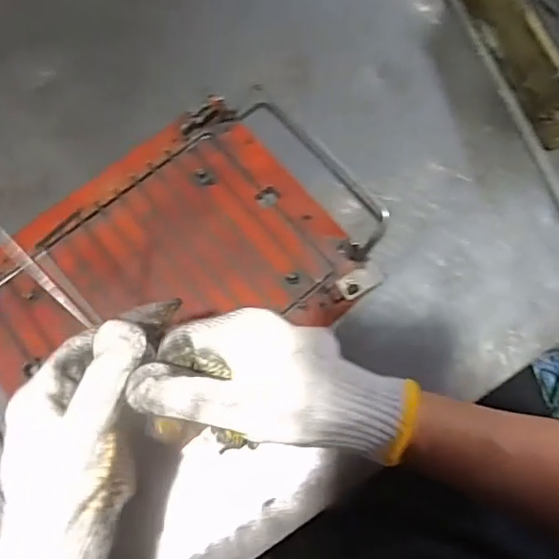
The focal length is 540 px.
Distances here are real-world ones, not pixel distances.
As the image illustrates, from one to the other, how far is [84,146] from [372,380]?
1.279ft

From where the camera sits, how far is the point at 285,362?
0.925 feet

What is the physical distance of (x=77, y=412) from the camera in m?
0.273

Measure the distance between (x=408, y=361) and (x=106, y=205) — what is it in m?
0.297

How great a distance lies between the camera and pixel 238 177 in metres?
0.488

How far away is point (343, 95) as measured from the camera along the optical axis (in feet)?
1.721

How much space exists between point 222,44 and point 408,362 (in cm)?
36.9

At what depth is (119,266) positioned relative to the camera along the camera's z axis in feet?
1.543

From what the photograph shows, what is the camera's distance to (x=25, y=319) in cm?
45.2

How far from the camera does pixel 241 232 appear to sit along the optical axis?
0.475m

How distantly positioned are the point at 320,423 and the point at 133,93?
1.372 feet

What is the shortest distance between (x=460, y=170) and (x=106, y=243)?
324mm

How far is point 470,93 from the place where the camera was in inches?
20.56

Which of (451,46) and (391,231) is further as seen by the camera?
(451,46)

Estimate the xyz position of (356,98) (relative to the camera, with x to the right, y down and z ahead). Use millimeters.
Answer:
(74, -174, 521)

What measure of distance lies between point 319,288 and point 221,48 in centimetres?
28.1

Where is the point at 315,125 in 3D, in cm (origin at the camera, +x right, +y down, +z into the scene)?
(3.4, -14.8, 51.9)

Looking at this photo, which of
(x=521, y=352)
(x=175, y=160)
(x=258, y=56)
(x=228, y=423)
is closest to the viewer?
(x=228, y=423)

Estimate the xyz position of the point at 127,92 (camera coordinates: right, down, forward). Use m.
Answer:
(-0.155, -0.191, 0.553)

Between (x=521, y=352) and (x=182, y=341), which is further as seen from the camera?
(x=521, y=352)

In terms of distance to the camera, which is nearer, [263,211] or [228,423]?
[228,423]

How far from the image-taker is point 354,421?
0.276m

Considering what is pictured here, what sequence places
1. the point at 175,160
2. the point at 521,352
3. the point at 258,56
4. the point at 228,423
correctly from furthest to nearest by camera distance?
the point at 258,56 → the point at 175,160 → the point at 521,352 → the point at 228,423
